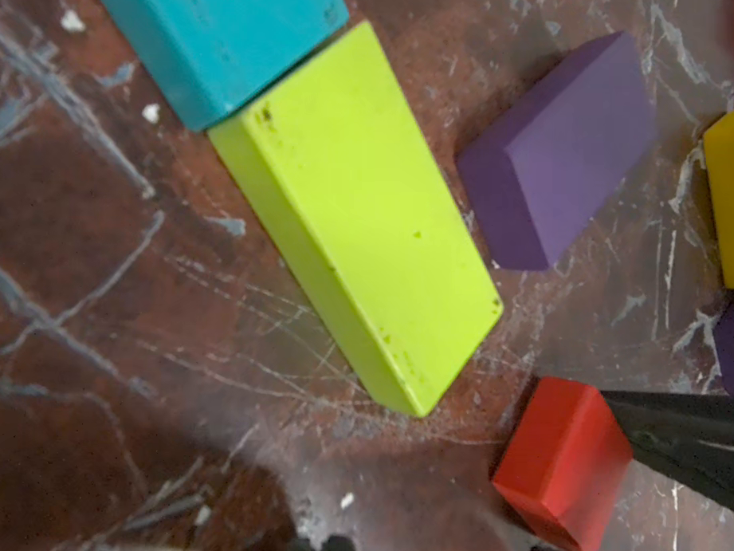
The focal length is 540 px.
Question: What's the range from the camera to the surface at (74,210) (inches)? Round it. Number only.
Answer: 3

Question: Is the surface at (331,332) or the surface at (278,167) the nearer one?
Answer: surface at (278,167)

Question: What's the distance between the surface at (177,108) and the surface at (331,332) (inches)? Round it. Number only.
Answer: 2

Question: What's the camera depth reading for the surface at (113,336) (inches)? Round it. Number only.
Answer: 3

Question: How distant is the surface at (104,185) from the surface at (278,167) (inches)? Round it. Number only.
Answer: 1

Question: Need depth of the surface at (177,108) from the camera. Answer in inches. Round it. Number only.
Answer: 3

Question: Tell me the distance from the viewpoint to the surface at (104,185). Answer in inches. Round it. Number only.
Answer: 3

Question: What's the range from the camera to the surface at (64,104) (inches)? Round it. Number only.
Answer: 3

